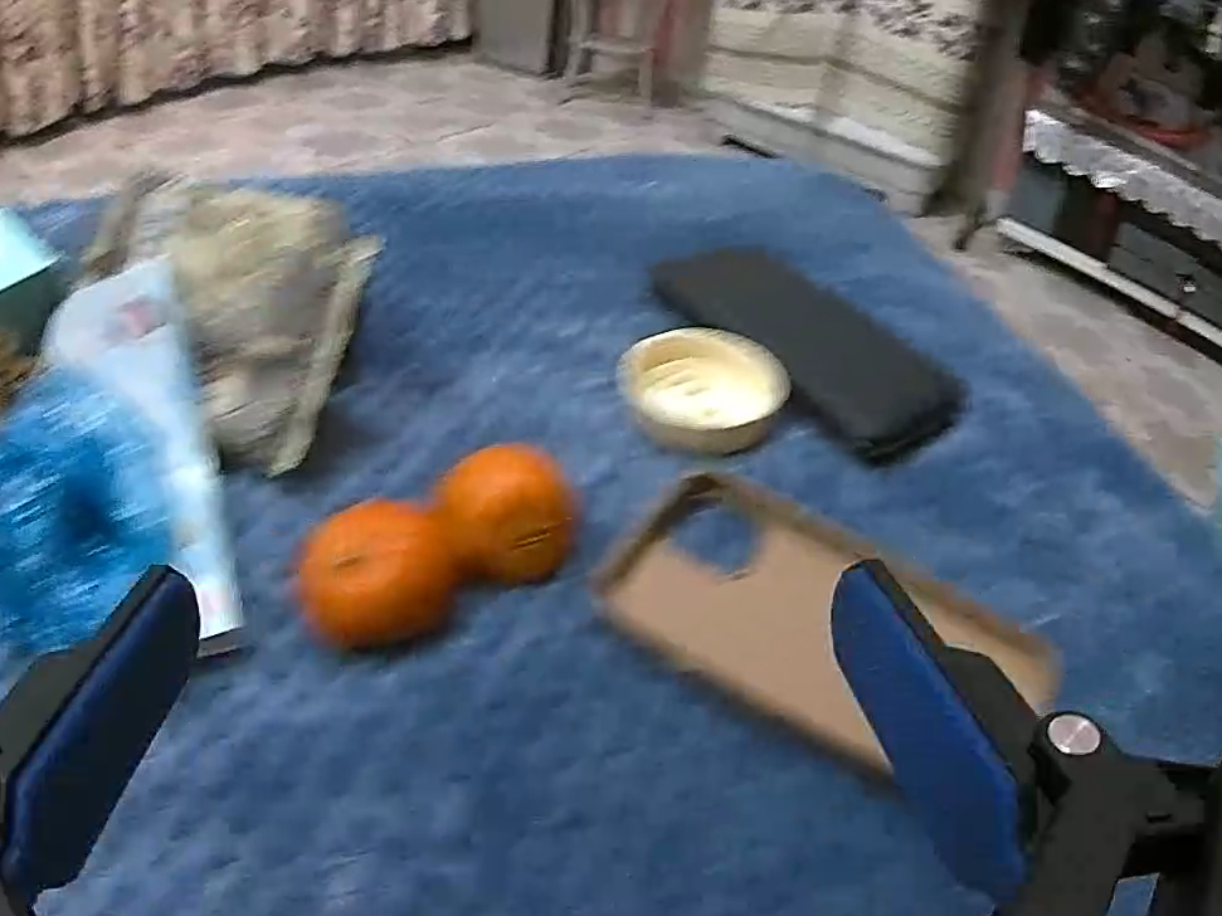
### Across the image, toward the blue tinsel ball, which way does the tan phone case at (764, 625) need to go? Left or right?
left

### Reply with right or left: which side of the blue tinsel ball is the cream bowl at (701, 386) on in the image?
right

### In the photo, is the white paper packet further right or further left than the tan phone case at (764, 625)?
left

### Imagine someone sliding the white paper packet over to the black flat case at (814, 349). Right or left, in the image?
right

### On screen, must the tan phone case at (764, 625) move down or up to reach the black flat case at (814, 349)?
up

